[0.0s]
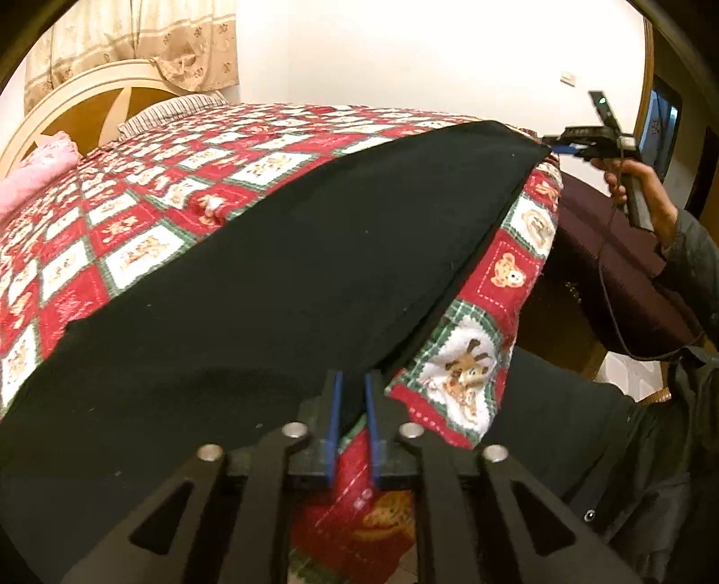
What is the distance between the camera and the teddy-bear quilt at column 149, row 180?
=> Seen from the camera, the teddy-bear quilt at column 149, row 180 lies at a depth of 32.4 centimetres.
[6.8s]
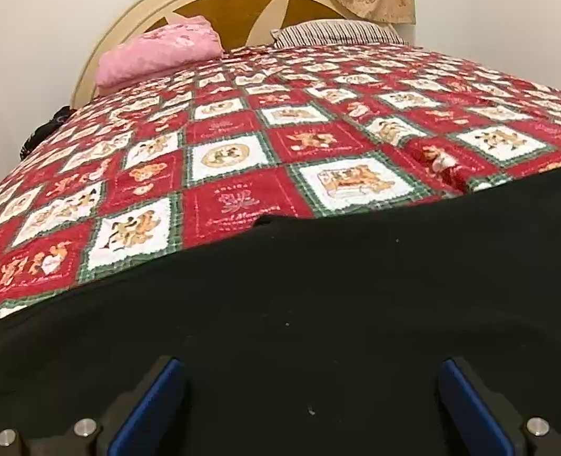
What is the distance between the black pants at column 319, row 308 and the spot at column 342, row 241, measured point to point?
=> The distance separating the black pants at column 319, row 308 and the spot at column 342, row 241 is roughly 4.1 centimetres.
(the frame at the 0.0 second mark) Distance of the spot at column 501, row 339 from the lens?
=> The camera is separated from the spot at column 501, row 339 by 17.1 centimetres.
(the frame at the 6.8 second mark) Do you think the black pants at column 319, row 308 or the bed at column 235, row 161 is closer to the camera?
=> In the comparison between the black pants at column 319, row 308 and the bed at column 235, row 161, the closer to the camera is the black pants.
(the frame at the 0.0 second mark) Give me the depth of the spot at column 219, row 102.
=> The distance between the camera and the spot at column 219, row 102 comes out to 107.3 centimetres.
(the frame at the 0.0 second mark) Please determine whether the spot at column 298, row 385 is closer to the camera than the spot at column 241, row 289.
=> Yep
